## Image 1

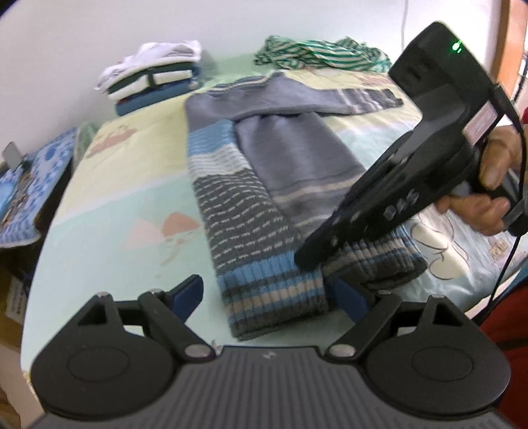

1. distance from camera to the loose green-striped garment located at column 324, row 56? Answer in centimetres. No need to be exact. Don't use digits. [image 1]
Fifty-two centimetres.
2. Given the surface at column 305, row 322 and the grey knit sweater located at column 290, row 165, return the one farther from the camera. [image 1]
The grey knit sweater located at column 290, row 165.
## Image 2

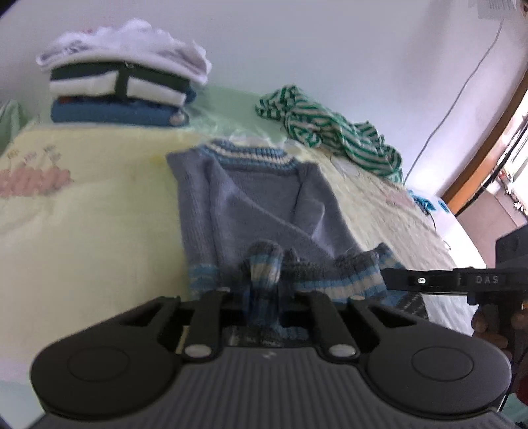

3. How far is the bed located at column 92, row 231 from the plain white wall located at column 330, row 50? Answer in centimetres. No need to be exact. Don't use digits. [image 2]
Sixty-three centimetres.
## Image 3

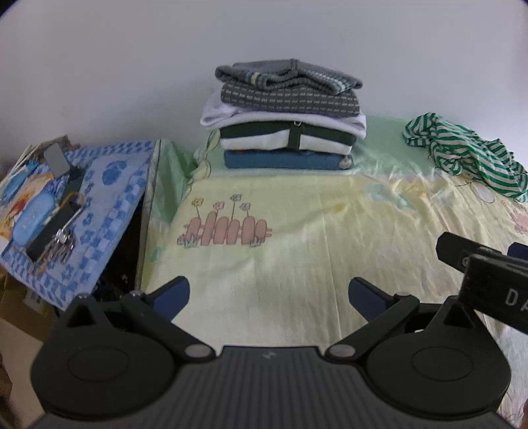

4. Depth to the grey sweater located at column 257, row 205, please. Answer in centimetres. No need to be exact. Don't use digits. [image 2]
Twenty-five centimetres.
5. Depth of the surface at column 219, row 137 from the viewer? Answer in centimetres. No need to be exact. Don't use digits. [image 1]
Thirty-two centimetres.
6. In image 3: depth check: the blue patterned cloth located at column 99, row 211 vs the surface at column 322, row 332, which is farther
The blue patterned cloth located at column 99, row 211.
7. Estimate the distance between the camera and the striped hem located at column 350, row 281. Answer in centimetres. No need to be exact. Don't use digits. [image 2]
Seventeen centimetres.
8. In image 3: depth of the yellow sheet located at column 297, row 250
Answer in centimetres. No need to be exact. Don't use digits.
Thirty-two centimetres.
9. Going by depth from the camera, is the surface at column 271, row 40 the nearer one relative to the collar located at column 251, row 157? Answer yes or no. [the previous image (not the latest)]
No.
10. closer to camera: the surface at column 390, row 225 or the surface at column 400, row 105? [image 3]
The surface at column 390, row 225.
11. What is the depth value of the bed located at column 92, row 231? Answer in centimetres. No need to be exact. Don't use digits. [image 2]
Seventeen centimetres.
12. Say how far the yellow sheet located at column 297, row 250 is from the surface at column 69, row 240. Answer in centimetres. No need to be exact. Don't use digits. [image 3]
Forty-three centimetres.
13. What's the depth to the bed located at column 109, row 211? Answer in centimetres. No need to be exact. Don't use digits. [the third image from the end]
Twenty-nine centimetres.
